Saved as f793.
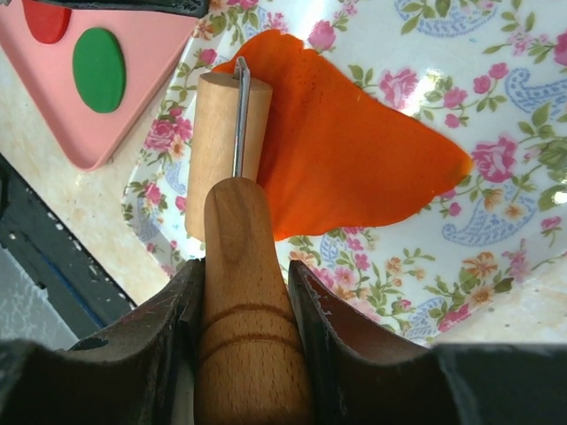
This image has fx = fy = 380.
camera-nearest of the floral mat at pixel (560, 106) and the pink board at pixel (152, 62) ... The floral mat
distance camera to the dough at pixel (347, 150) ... 206mm
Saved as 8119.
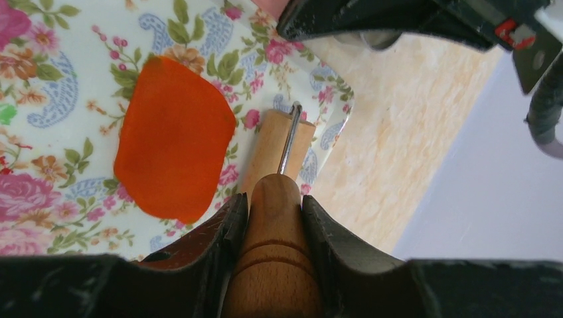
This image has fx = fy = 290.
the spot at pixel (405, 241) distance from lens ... 589mm
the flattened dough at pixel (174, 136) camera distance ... 184mm
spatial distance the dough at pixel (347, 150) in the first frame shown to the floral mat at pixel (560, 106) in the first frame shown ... 91mm
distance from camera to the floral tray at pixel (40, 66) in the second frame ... 135mm
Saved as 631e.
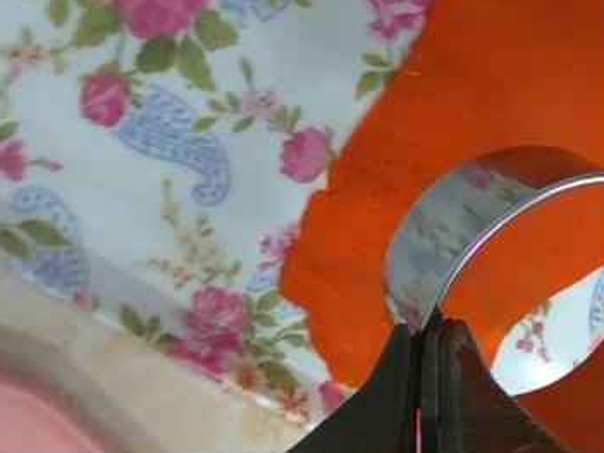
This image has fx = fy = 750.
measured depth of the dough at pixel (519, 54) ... 219mm
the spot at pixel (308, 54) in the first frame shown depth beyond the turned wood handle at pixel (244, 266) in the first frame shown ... 82mm
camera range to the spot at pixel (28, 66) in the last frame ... 197mm
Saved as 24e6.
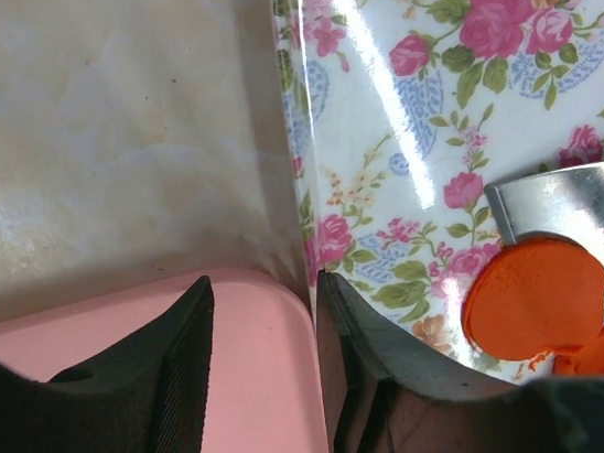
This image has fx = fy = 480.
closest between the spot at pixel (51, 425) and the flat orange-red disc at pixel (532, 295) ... The spot at pixel (51, 425)
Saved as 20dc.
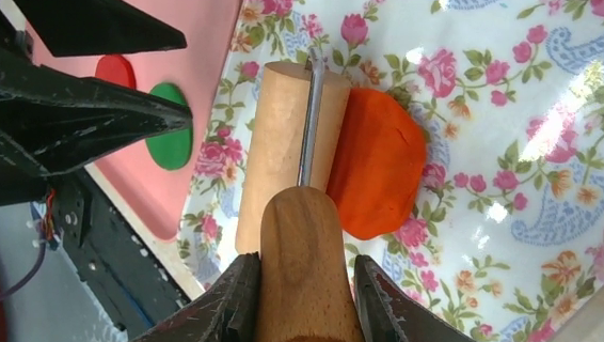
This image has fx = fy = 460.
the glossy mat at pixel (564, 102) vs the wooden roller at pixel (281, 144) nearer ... The glossy mat
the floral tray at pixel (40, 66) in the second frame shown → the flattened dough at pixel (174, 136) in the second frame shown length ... 73mm
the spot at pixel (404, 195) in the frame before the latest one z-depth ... 173mm
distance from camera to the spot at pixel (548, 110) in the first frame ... 161mm
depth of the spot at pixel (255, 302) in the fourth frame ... 175mm
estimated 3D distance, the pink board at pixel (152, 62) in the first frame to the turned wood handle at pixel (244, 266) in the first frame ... 204mm
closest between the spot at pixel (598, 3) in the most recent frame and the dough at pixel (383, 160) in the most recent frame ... The spot at pixel (598, 3) in the most recent frame
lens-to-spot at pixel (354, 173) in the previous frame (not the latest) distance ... 165mm
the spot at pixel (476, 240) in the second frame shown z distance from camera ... 507mm
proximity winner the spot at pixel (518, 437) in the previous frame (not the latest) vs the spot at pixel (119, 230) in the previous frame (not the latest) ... The spot at pixel (518, 437) in the previous frame (not the latest)
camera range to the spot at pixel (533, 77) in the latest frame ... 171mm
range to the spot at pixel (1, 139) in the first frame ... 412mm
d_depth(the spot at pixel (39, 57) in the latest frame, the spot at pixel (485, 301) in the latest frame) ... 269mm
